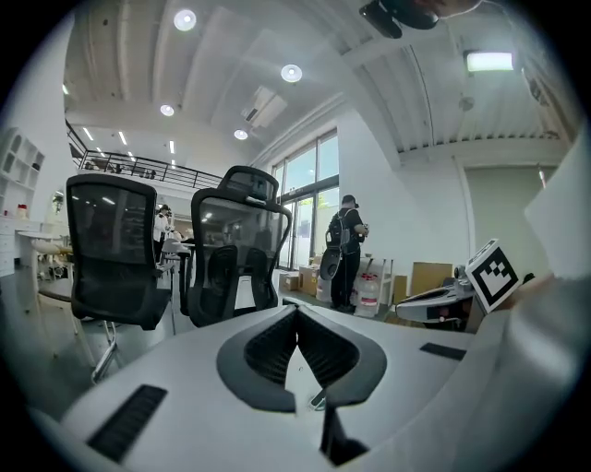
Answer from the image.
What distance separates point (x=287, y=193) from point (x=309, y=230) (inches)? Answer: Around 68.8 in.
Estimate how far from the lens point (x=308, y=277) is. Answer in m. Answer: 2.436 m or so.
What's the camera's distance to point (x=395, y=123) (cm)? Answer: I'd say 139.6 cm.
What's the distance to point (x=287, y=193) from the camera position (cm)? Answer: Its depth is about 477.9 cm.
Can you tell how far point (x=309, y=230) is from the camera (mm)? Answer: Close to 3959 mm.
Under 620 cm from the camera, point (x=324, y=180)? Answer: Yep.
